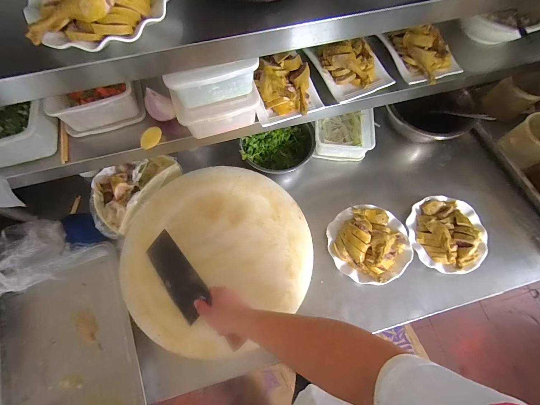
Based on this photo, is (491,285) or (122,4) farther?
(491,285)

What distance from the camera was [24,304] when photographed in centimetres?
66.3

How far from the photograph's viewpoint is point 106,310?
666 mm

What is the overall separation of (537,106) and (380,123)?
553 mm

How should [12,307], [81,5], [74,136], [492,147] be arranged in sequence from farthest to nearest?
[492,147] > [12,307] > [74,136] > [81,5]

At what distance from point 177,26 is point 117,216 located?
46.5cm

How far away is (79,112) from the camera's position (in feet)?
1.833

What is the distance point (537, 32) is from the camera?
61.5 centimetres

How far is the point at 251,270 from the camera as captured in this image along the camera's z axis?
2.119 ft

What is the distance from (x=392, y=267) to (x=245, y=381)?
1050mm

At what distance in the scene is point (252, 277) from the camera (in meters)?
0.641

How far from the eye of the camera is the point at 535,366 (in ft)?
3.891

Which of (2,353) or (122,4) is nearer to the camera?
(122,4)

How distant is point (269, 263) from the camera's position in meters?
0.650

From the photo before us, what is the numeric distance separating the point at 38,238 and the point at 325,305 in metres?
0.775

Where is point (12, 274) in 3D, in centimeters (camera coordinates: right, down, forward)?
(-61.5, 17.1, 63.3)

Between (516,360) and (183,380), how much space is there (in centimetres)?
149.0

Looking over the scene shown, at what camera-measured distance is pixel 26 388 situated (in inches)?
23.40

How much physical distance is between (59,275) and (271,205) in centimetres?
57.0

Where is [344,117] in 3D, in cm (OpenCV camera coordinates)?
(24.2, -27.9, 86.6)

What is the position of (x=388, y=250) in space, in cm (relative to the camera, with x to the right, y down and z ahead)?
(30.9, 12.6, 69.2)

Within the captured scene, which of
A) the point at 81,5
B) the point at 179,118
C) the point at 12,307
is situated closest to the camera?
the point at 81,5

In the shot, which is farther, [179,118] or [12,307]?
[12,307]
